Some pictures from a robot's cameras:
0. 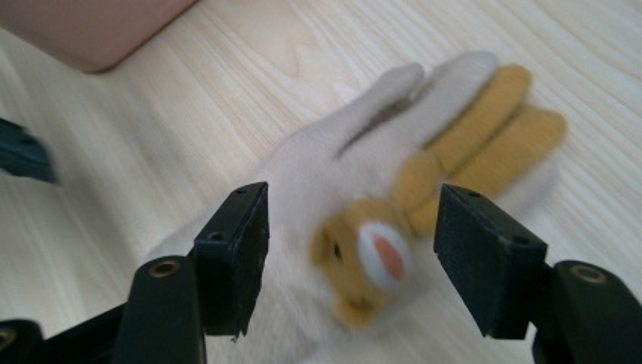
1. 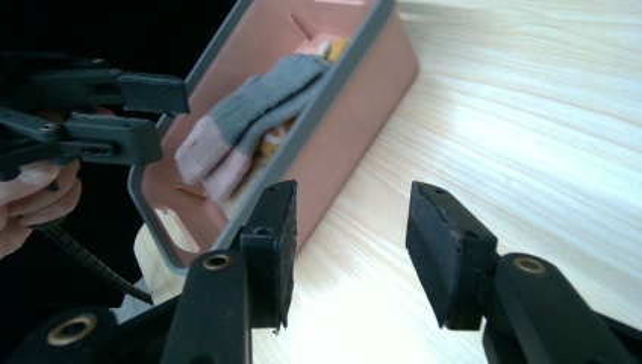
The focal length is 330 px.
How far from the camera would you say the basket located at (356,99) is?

It's 24.7 centimeters away.

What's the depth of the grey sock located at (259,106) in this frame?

I'd estimate 26.7 centimeters.

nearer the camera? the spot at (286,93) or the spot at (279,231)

The spot at (279,231) is nearer.

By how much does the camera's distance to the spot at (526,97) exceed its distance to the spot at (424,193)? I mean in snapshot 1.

Close to 13.5 centimeters.

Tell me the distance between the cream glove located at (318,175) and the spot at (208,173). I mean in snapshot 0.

It's about 7.7 centimeters.

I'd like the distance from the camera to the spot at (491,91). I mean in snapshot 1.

The depth is 24.5 centimeters.

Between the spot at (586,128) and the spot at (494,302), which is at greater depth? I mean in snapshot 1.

That's the spot at (586,128).

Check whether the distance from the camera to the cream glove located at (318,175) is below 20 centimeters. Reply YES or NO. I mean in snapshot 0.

YES.

